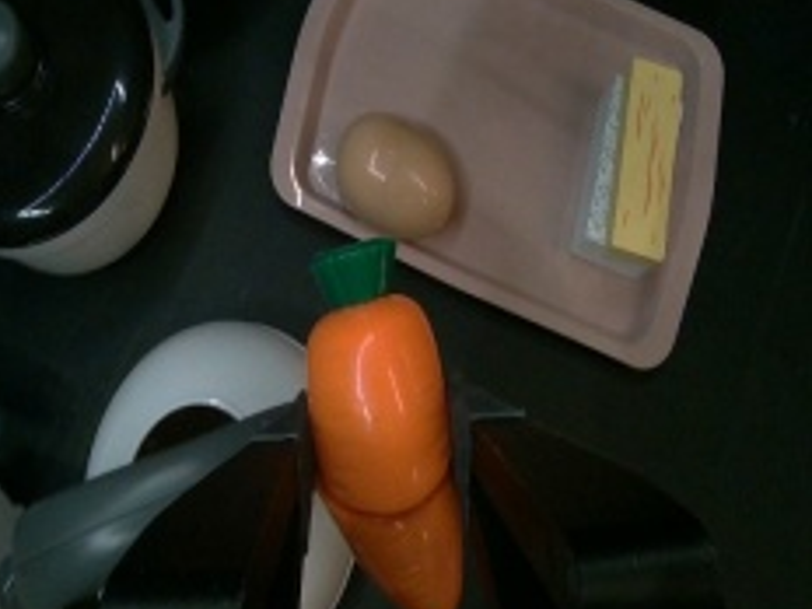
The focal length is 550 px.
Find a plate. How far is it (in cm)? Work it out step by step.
Pixel: (509, 89)
Edges: (299, 38), (709, 217)
Apparent size = sqrt((709 - 299)**2 + (217 - 38)**2) = 447 px
Actual size ~ 23.3 cm
Distance = focal length * actual size / apparent size = 550 * 23.3 / 447 = 28.7 cm
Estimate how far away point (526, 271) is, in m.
0.296
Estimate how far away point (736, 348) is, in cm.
29.2
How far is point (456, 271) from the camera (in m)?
0.290
